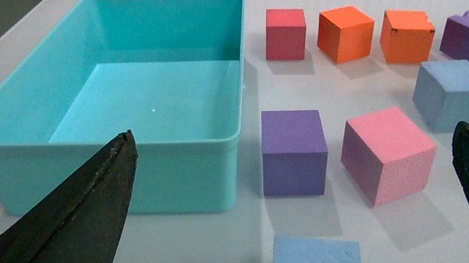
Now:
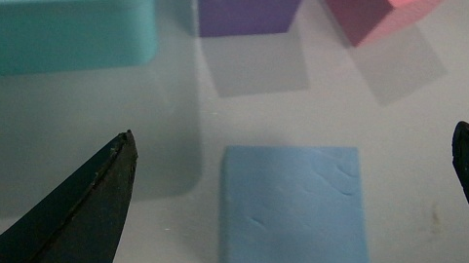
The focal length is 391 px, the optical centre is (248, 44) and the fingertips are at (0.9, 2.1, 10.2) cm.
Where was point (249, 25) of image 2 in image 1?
[296, 186]
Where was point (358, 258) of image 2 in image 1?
out of view
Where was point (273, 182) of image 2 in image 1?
[303, 257]
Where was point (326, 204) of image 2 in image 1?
out of view
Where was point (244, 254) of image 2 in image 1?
out of view
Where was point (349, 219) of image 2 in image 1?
out of view
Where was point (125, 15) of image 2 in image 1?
[222, 157]
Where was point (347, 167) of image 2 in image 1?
[352, 253]
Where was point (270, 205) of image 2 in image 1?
out of view
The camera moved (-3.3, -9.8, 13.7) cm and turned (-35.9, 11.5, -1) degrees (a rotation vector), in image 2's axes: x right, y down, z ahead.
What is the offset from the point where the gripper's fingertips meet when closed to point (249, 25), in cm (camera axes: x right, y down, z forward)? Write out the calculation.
In image 1: (296, 186)
Lens distortion: small
Without the rotation = (296, 186) rotated by (35.9, -11.5, 1) degrees = (214, -68)
Shift in y = -68 − 25 = -93 px
Pixels from centre = -68 − 44 = -112 px
Depth = (focal length × move down − pixels from centre × move ahead) ÷ shift = (391 × (-9.8) − (-112) × 13.7) ÷ (-93) = (-3831.8 − (-1534.4)) ÷ (-93) = -2297.4 ÷ (-93) = 24.7 cm
Right of the camera = (x − centre x) × depth ÷ focal length = (249 − 248) × 24.7 ÷ 391 = 0.1 cm
Down from the camera = (y − centre y) × depth ÷ focal length = (25 − 44) × 24.7 ÷ 391 = -1.2 cm
Offset = (right, down, depth) − fingertips = (0.1, -1.2, 24.7) − (0.9, 2.1, 10.2) = (-0.8, -3.3, 14.5) cm
Between the fingers? no
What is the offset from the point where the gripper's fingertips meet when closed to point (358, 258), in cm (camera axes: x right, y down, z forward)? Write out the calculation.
In image 1: out of view, so can't triangulate
Depth ≈ 15.9 cm
Right of the camera = (x − centre x) × depth ÷ focal length = (358 − 248) × 15.9 ÷ 391 = 4.5 cm
Down from the camera = (y − centre y) × depth ÷ focal length = (258 − 44) × 15.9 ÷ 391 = 8.7 cm
Offset = (right, down, depth) − fingertips = (4.5, 8.7, 15.9) − (0.9, 2.1, 10.2) = (3.6, 6.6, 5.7) cm
Between the fingers? no
